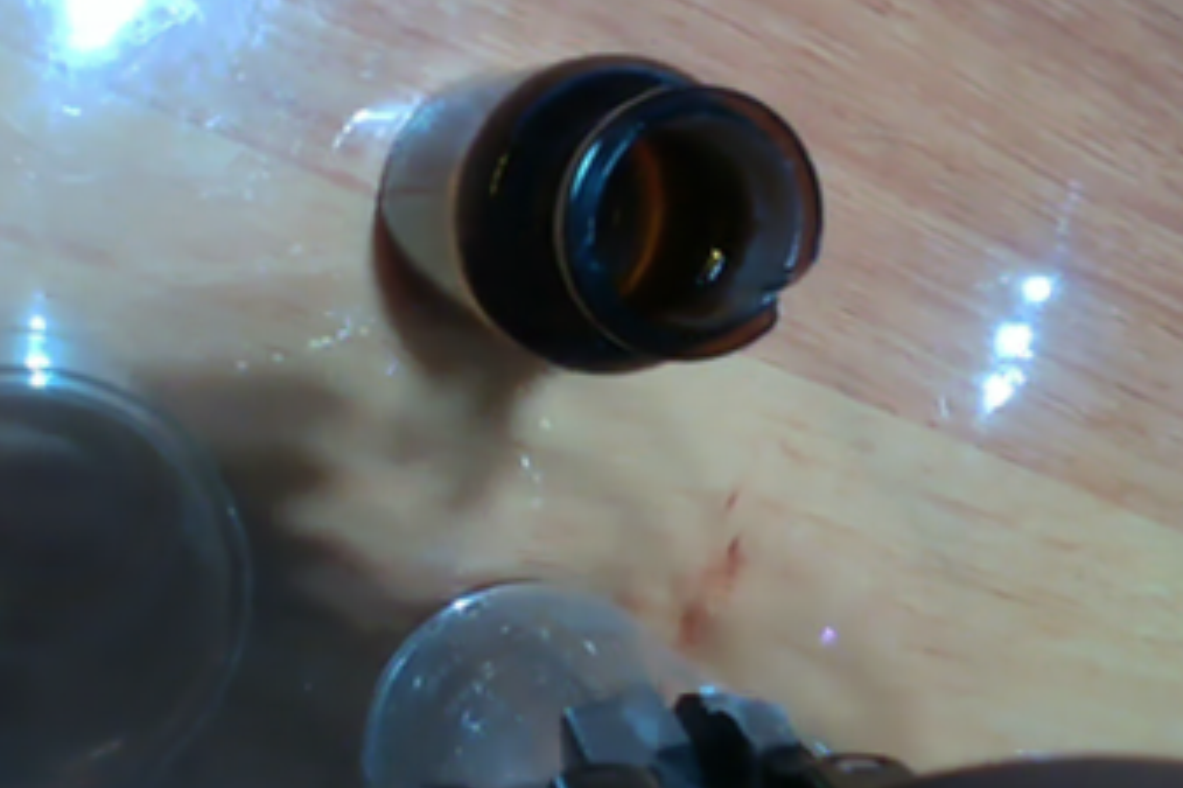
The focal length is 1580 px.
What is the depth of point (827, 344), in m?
0.36
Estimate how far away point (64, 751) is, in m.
0.34
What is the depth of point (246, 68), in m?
0.33
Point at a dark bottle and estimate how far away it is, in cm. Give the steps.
Position in the image: (600, 197)
Opposite edges: (547, 360), (655, 63)
Span in pixels = sqrt((655 - 547)**2 + (360 - 63)**2) = 316 px
Actual span ~ 5.2 cm
Distance from the camera = focal length * actual span / span in pixels = 1580 * 5.2 / 316 = 26.0 cm
